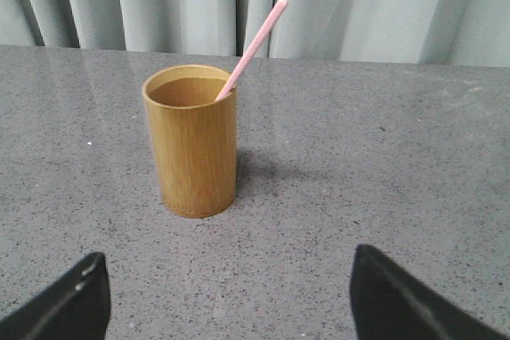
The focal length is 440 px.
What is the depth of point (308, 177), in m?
0.482
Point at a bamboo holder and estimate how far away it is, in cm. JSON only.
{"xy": [190, 126], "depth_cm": 36.1}
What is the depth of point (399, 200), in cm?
45.1
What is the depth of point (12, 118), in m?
0.583
